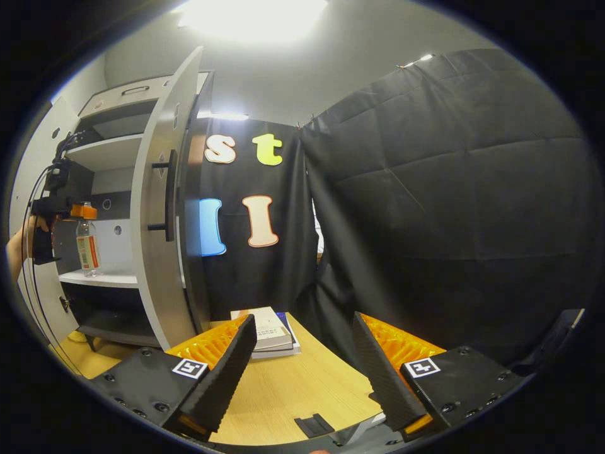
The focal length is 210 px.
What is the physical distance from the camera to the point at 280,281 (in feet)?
3.573

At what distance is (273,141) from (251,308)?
3.949 feet

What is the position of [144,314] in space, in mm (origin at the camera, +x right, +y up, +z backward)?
(-620, -384, -529)

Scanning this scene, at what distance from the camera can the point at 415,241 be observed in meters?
0.650

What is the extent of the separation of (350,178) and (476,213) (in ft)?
1.978

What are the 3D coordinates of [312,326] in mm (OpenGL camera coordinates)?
(59, -686, -1089)

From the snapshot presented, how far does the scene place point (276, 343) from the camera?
1.782ft

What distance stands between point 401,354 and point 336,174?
39.77 inches

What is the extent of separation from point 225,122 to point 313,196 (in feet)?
2.782

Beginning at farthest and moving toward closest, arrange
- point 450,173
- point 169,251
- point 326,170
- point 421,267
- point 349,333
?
point 326,170, point 349,333, point 421,267, point 450,173, point 169,251

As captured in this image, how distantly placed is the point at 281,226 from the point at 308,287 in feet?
1.448

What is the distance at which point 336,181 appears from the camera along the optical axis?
101.0 cm

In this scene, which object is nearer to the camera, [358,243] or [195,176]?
[195,176]

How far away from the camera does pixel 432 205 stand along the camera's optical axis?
0.590 m

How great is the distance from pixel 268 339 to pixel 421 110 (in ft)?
3.669

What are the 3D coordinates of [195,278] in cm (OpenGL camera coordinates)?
(-31.0, -16.6, -50.2)

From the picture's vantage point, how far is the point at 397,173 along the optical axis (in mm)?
707

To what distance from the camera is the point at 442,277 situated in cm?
55.4

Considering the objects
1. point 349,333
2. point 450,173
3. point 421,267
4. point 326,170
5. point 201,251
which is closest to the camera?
point 450,173

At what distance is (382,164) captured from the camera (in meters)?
0.767

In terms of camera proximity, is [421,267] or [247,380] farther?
[421,267]

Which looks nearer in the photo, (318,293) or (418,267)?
(418,267)

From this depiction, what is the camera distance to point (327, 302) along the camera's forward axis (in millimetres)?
1052
